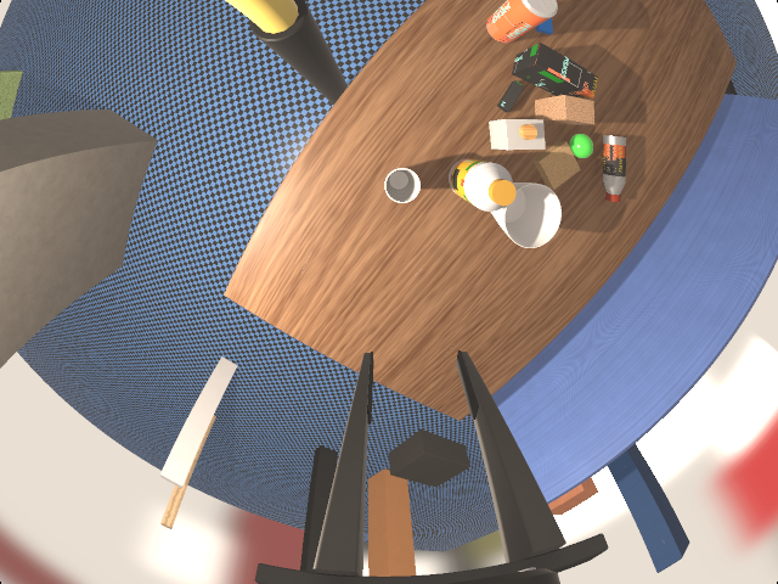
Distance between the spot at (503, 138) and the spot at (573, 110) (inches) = 4.5
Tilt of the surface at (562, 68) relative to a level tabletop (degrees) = 1
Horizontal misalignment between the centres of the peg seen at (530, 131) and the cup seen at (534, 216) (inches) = 4.6
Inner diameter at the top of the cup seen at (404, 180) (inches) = 1.7
